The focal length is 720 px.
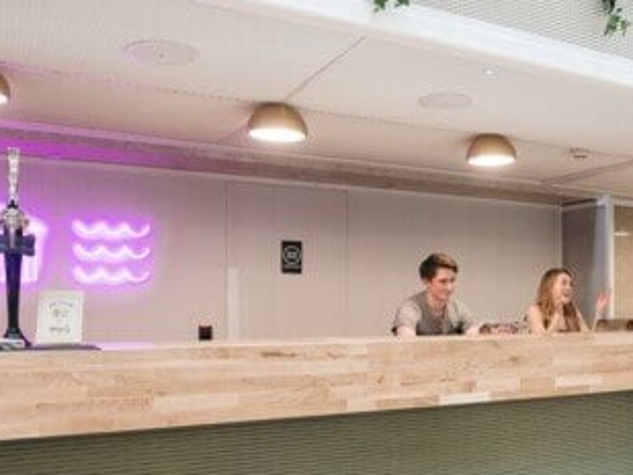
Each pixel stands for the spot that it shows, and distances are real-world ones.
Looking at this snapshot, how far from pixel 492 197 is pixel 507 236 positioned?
0.38 metres

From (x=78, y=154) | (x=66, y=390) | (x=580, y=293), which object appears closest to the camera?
(x=66, y=390)

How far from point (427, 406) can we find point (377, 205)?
129 inches

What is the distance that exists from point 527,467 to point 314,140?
8.63ft

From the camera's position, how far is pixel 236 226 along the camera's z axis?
5375 mm

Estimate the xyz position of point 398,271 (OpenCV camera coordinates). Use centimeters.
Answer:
(68, 28, 584)

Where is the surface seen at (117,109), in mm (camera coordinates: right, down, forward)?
(-1030, -666, 4222)

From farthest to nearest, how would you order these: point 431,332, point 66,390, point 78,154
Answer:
1. point 78,154
2. point 431,332
3. point 66,390

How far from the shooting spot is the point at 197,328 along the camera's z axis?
5.19m

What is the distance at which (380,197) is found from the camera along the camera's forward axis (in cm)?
582

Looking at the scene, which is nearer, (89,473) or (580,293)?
(89,473)

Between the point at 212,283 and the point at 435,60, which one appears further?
the point at 212,283

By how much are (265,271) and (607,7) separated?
311 centimetres

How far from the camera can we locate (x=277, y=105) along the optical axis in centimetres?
396

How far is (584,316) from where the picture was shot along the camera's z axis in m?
6.18

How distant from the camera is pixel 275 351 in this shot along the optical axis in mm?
2429

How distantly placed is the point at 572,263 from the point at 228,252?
10.2ft

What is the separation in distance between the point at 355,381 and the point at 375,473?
448 mm

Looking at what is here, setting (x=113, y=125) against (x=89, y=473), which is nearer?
(x=89, y=473)

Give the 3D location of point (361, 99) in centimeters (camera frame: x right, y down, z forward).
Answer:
(25, -69, 375)

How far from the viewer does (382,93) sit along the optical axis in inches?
142

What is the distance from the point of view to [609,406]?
3.19m

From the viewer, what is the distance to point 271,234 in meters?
5.46
